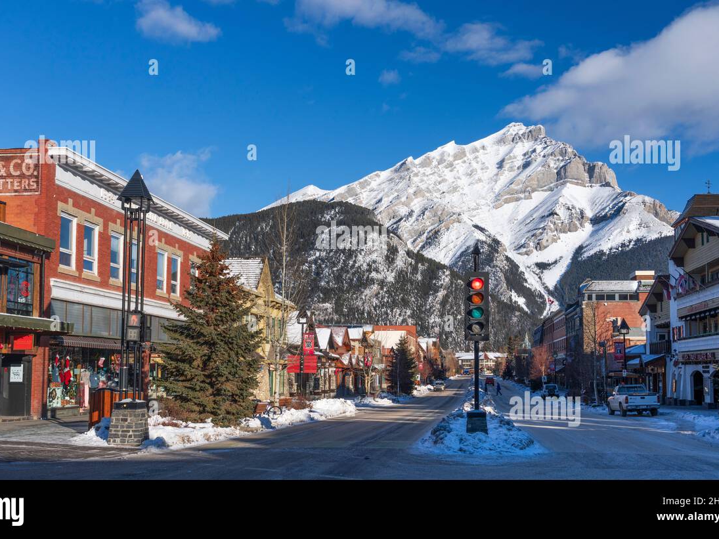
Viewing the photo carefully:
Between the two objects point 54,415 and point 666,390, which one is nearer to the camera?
point 54,415

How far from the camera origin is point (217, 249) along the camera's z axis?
2591 centimetres

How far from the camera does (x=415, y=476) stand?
13825 mm

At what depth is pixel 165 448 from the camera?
1926 centimetres

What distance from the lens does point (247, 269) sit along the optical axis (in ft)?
164

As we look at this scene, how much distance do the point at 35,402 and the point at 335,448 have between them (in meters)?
13.3

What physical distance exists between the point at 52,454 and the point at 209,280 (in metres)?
10.1

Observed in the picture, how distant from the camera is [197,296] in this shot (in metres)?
25.3

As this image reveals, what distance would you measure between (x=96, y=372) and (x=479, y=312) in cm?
1992

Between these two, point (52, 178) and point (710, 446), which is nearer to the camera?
point (710, 446)

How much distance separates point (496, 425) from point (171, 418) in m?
10.3

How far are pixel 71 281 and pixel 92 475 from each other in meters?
18.3

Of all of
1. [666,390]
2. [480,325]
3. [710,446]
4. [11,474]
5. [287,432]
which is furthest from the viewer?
[666,390]

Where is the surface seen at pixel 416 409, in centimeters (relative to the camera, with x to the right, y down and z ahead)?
(376, 921, 4823)

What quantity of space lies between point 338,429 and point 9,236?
13723mm

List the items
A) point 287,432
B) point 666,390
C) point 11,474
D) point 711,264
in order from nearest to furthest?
point 11,474 < point 287,432 < point 711,264 < point 666,390

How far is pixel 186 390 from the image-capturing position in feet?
79.7

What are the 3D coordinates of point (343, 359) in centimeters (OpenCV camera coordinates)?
(-167, 948, 7711)

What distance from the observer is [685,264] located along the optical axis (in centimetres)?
5443

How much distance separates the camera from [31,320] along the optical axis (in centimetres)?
2516

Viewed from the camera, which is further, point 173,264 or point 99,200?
point 173,264

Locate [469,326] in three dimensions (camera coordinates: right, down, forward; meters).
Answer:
(2.79, 1.46, 18.69)

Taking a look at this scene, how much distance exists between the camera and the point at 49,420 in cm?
2645
